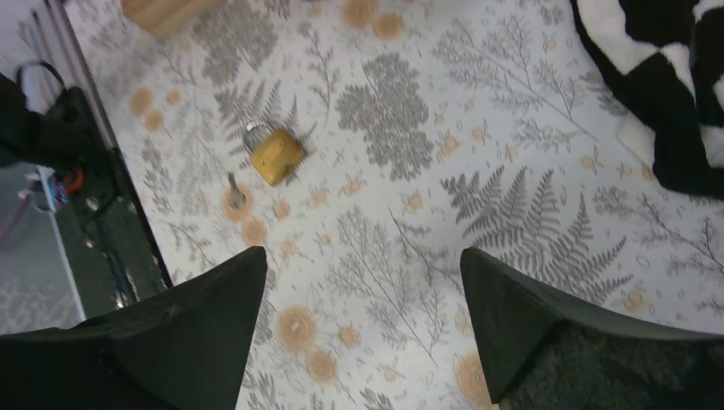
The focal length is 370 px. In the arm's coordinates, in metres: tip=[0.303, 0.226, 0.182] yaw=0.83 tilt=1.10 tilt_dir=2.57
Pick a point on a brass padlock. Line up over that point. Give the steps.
Brass padlock: at (277, 154)
Where the gripper would land: (434, 269)
Error right in the picture ≈ -0.146 m
Error up in the picture ≈ 0.113 m
Picture right, in the arm's axes = (cos(yaw), sin(yaw)) = (cos(0.83), sin(0.83)) = (0.675, 0.738)
Picture up, in the arm's axes = (-sin(yaw), cos(yaw)) = (-0.738, 0.675)
Move = error right * picture right + error up * picture up = -0.146 * (0.675, 0.738) + 0.113 * (-0.738, 0.675) = (-0.182, -0.031) m
Goal = tip + move = (0.303, 0.226) + (-0.182, -0.031) = (0.121, 0.195) m
Length of the move = sqrt((-0.182)^2 + (-0.031)^2) = 0.185 m
Lined up before the move (within 0.02 m)? 0.185 >= 0.02, so no
